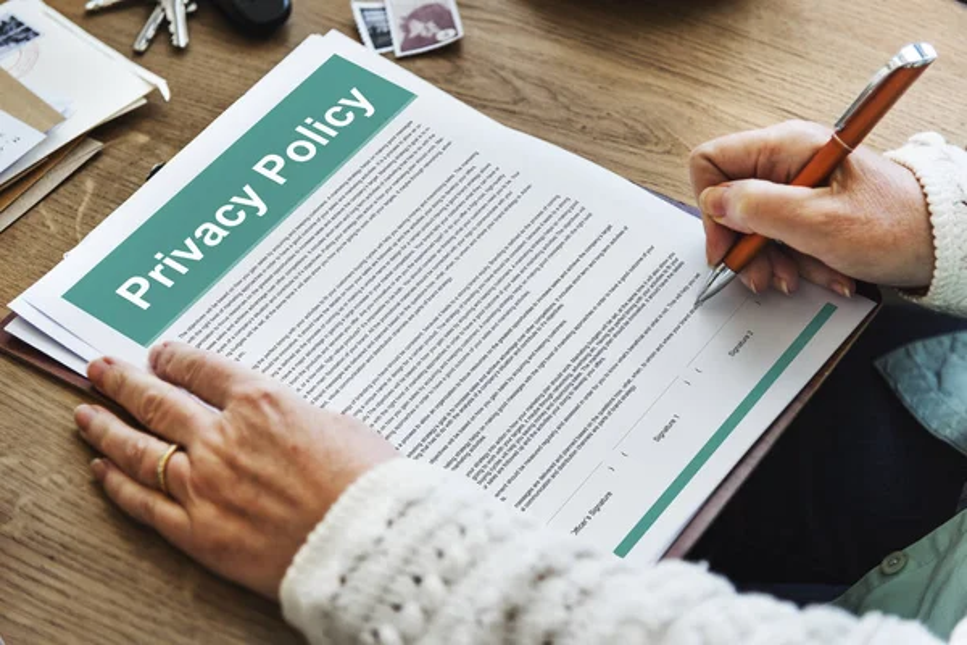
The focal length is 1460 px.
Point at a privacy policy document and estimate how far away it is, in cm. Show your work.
Location: (452, 297)
Endpoints: (136, 194), (787, 400)
Span in the image = √((787 - 136)² + (400 - 194)²) = 683 px
True span ≈ 27.6 cm
Distance from the camera = focal length · true span / span in the image = 1460 · 27.6 / 683 = 59.0 cm
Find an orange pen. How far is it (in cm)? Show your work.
Location: (834, 149)
Endpoints: (698, 303), (927, 45)
Span in the image = √((927 - 698)² + (303 - 45)²) = 345 px
True span ≈ 13.2 cm
Distance from the camera = focal length · true span / span in the image = 1460 · 13.2 / 345 = 55.9 cm
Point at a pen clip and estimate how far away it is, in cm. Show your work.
Location: (888, 70)
Endpoints: (835, 126), (929, 44)
Span in the image = √((929 - 835)² + (126 - 44)²) = 125 px
True span ≈ 4.6 cm
Distance from the camera = focal length · true span / span in the image = 1460 · 4.6 / 125 = 53.7 cm
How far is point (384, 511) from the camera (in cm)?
50.7
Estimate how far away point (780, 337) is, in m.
0.58
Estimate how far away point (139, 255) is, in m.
0.60
